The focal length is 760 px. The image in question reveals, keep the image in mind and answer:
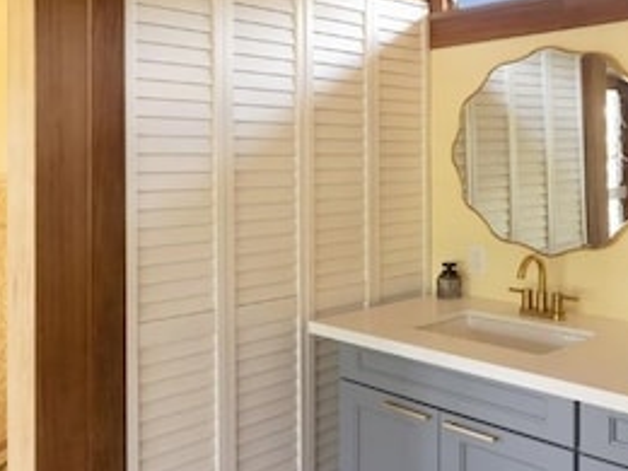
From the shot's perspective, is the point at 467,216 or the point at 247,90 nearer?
the point at 247,90

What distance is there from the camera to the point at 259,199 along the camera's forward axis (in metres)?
2.43

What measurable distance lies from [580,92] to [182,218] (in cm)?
135

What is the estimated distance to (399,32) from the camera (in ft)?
9.49

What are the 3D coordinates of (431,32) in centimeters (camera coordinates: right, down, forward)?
(46, -77, 298)

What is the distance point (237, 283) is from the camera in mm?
2383

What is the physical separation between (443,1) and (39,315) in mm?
1908

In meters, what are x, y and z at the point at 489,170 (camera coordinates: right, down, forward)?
(0.65, -0.23, 2.80)

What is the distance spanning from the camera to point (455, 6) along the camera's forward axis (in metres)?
2.97

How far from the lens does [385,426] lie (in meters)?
2.37

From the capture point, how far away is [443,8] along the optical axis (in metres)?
2.97

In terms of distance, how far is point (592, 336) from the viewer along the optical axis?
2.23 metres

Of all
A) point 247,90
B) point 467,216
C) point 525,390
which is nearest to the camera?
point 525,390

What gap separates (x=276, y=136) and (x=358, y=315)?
646 mm

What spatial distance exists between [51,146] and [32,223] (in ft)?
0.65

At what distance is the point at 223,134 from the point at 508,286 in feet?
3.82

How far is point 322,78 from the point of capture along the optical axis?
262cm

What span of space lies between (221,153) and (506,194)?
1060 mm

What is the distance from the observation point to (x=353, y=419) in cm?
248

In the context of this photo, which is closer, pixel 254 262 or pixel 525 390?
pixel 525 390

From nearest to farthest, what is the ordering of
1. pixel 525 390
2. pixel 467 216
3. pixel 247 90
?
pixel 525 390 < pixel 247 90 < pixel 467 216

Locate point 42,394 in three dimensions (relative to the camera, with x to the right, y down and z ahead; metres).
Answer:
(-0.69, 0.41, 1.94)
